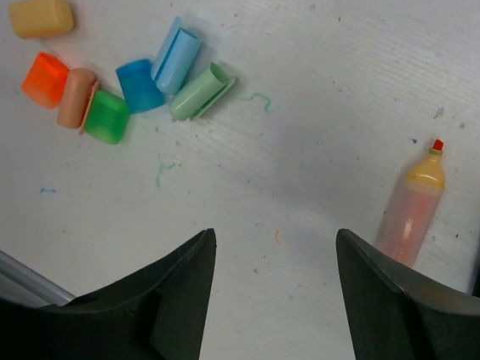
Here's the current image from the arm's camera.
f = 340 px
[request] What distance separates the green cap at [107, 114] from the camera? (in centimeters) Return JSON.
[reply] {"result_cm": 23}
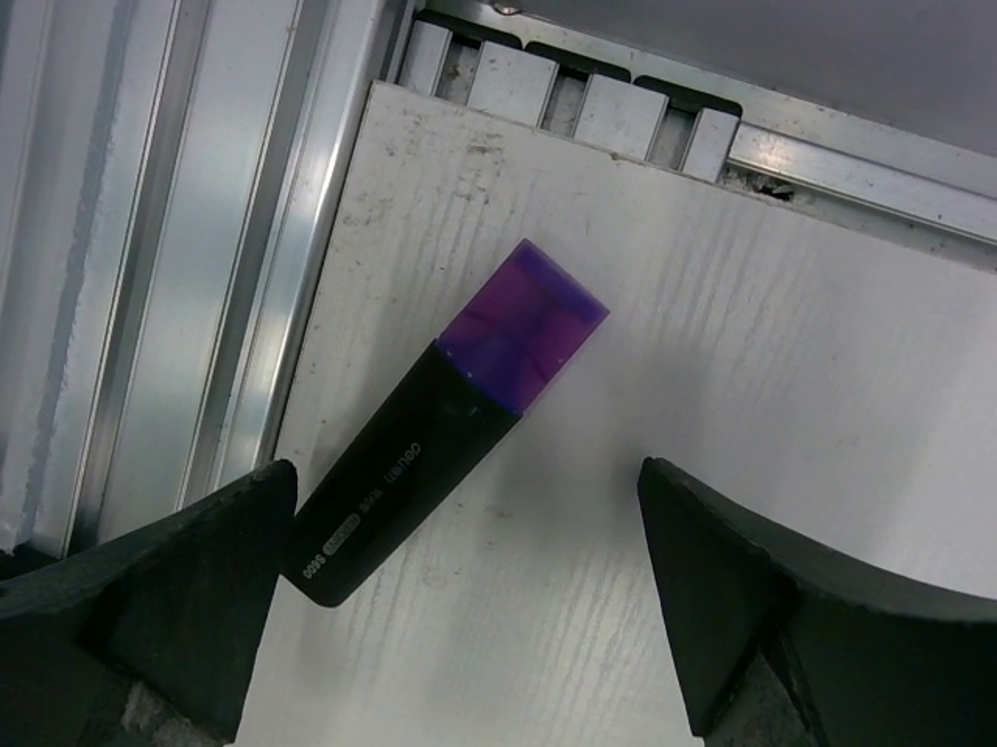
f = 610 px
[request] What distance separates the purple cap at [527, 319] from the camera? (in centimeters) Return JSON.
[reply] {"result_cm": 14}
